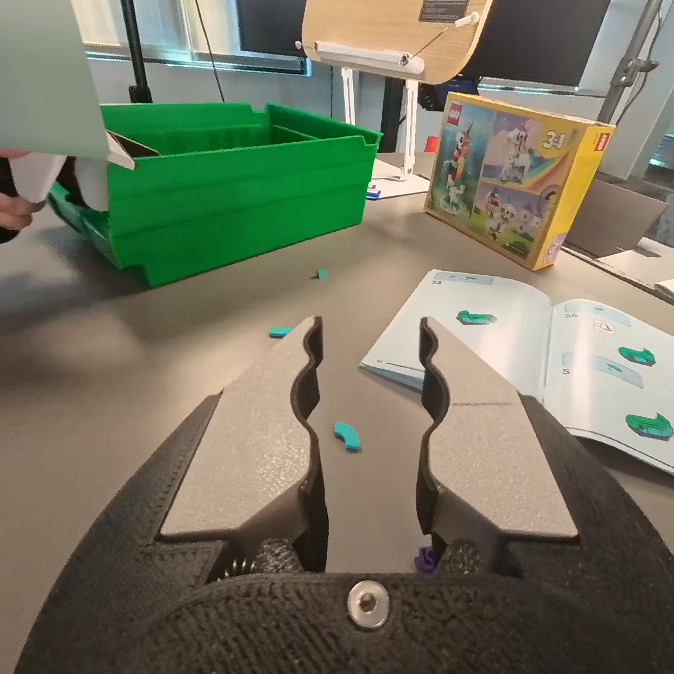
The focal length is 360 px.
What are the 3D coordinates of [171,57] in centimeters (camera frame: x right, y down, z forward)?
(-95.4, -164.2, 234.3)

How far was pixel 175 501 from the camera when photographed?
70 millimetres

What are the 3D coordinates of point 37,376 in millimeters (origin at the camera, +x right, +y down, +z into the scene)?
(-183, 26, 245)

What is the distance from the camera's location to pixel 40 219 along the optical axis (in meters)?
0.433

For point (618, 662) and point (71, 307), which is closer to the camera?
point (618, 662)

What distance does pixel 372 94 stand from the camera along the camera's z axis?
264.6 centimetres

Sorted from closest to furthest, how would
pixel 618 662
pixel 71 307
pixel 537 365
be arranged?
pixel 618 662, pixel 537 365, pixel 71 307

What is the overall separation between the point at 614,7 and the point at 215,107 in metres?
4.925

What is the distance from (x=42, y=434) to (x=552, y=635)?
25.1 centimetres

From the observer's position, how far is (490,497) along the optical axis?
65 mm

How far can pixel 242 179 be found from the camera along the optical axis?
0.322 m

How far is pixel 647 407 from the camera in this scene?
8.68 inches

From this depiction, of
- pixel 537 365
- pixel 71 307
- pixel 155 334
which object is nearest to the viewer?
pixel 537 365

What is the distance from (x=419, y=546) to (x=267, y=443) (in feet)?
0.403

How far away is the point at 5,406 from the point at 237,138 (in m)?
0.419

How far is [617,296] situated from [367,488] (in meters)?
0.348

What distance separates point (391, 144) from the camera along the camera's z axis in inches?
67.70

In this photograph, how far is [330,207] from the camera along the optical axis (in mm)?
410

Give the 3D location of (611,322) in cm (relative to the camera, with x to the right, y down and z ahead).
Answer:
(23.6, -1.2, 28.8)

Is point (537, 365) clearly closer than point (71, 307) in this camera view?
Yes

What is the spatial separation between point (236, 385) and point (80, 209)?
0.304 m

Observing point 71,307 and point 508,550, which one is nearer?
point 508,550

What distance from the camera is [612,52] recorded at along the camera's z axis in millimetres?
3621
